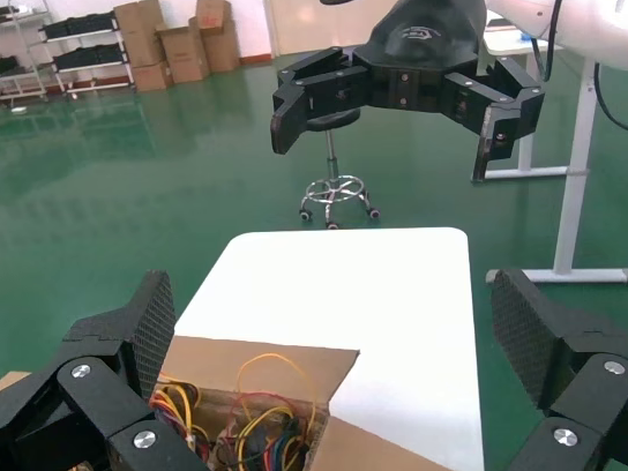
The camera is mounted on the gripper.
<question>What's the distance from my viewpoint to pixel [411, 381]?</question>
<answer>roughly 31.0 inches</answer>
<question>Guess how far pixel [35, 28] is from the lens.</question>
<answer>roughly 204.2 inches</answer>
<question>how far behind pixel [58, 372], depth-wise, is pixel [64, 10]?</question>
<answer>roughly 199.9 inches</answer>
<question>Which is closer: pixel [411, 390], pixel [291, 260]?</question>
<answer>pixel [411, 390]</answer>
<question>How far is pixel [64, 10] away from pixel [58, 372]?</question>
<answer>roughly 241.9 inches</answer>
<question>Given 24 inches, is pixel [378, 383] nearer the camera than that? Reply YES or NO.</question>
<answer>NO</answer>
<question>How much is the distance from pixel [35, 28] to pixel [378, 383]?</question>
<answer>roughly 229.8 inches</answer>
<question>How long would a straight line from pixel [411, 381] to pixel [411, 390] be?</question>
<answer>roughly 0.9 inches</answer>
